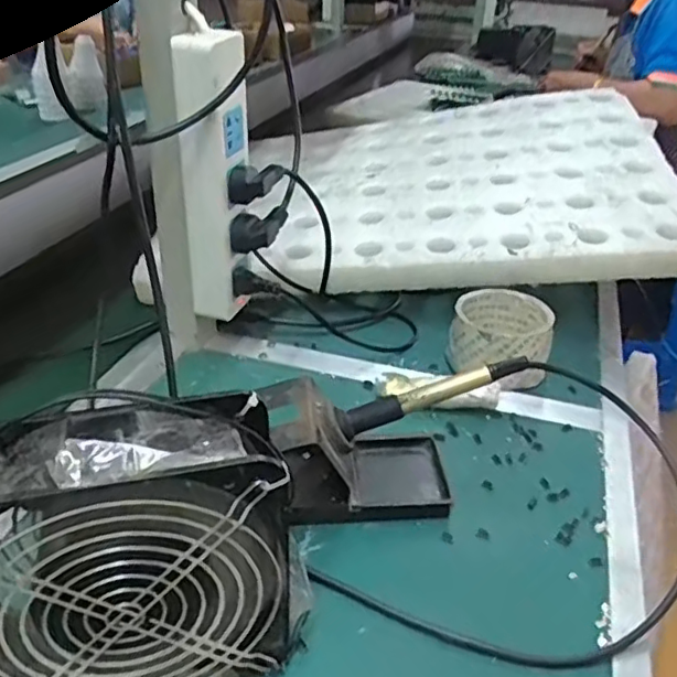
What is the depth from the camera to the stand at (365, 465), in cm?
44.8
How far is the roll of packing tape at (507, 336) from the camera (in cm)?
58.9
